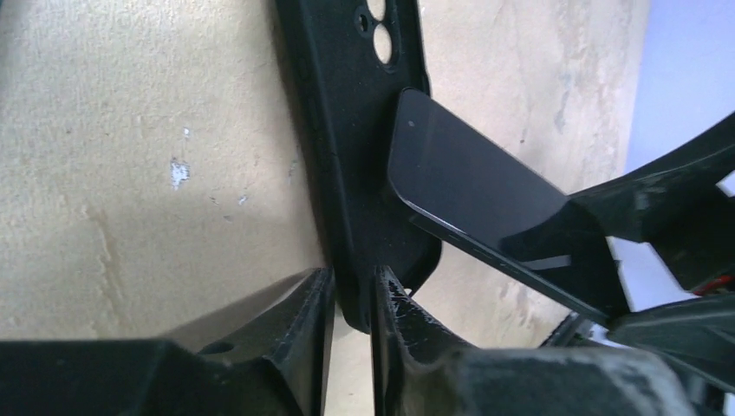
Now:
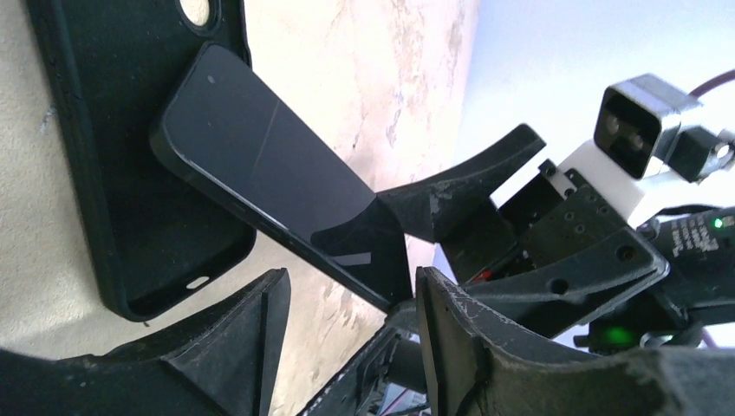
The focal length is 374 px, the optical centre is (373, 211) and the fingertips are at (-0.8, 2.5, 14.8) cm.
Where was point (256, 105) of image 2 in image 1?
[450, 137]
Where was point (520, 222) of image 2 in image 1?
out of view
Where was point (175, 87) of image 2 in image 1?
[389, 140]
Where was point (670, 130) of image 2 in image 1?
out of view
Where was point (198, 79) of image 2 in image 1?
[402, 126]
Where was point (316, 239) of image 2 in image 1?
[504, 246]
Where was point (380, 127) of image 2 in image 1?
[547, 116]
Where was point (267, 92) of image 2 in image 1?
[457, 122]
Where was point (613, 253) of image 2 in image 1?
out of view
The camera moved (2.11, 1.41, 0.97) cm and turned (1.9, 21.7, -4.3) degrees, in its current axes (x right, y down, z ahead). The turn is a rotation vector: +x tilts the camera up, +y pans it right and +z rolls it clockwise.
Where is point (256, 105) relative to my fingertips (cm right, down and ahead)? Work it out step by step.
In image 1: (450, 137)
Lens distortion: small
Corrected for the turn = (450, 137) rotated by (-1.9, -21.7, 4.3) degrees = (312, 151)
Disparity in x = 312 - 256 = 56 px
Pixels from centre = 312 - 373 = -61 px
Depth = (focal length * move right - pixels from centre * move ahead) / disparity = (374 * 2.11 - (-61) * 0.97) / 56 = (789.14 - (-59.17)) / 56 = 848.31 / 56 = 15.1 cm
Right of the camera = (x - centre x) * depth / focal length = (256 - 373) * 15.1 / 374 = -4.7 cm
Down from the camera = (y - centre y) * depth / focal length = (105 - 211) * 15.1 / 374 = -4.3 cm
Offset = (right, down, depth) - fingertips = (-4.7, -4.3, 15.1) - (-0.8, 2.5, 14.8) = (-3.9, -6.8, 0.3) cm
Between the fingers? no
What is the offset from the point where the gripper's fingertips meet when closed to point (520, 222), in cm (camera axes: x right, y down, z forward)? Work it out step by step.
In image 1: out of view, so can't triangulate
Depth by eye: about 24.3 cm
Right of the camera = (x - centre x) * depth / focal length = (520 - 373) * 24.3 / 374 = 9.6 cm
Down from the camera = (y - centre y) * depth / focal length = (222 - 211) * 24.3 / 374 = 0.7 cm
Offset = (right, down, depth) - fingertips = (9.6, 0.7, 24.3) - (-0.8, 2.5, 14.8) = (10.4, -1.8, 9.5) cm
Between the fingers? no
